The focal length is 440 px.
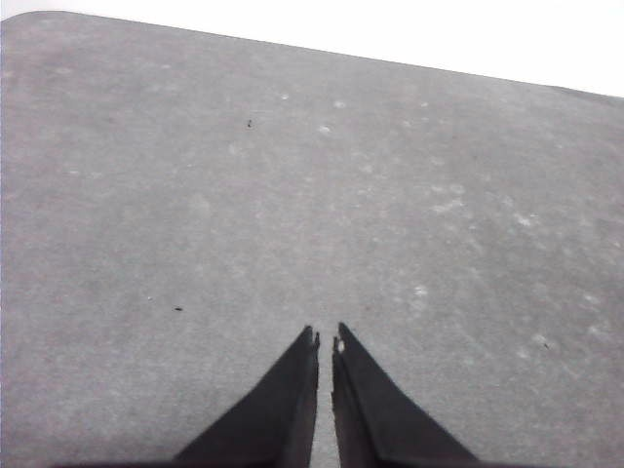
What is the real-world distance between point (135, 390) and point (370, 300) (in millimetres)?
144

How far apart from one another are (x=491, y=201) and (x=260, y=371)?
0.899 ft

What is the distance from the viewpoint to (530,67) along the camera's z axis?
693 mm

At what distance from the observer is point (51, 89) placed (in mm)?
445

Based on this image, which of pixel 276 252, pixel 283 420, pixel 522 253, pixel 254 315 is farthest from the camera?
pixel 522 253

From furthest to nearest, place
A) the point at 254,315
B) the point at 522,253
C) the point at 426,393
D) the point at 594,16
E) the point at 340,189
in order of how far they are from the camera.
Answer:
the point at 594,16 → the point at 340,189 → the point at 522,253 → the point at 254,315 → the point at 426,393

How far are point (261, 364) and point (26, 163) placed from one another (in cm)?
25.5

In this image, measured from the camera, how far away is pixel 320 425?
21.4 centimetres

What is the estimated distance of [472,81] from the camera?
2.252ft

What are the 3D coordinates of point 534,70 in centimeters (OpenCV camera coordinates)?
(32.8, -25.4, 69.5)

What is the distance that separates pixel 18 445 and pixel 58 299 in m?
0.084

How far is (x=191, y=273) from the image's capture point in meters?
0.280

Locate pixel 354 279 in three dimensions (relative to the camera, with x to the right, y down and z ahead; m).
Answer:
(0.020, 0.031, 0.298)

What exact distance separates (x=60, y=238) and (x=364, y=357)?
0.836ft

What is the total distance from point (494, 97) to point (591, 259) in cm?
35.7

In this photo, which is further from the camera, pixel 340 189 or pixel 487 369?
pixel 340 189

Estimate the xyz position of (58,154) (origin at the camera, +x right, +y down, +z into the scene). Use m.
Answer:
(-0.213, -0.063, 0.358)

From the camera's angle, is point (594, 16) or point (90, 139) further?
point (594, 16)

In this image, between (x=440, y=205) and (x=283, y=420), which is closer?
(x=283, y=420)

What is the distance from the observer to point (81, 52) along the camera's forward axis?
0.534 metres

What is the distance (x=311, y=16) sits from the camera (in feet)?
2.138

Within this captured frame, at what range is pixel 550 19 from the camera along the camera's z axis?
64.8 cm

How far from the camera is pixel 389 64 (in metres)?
0.687
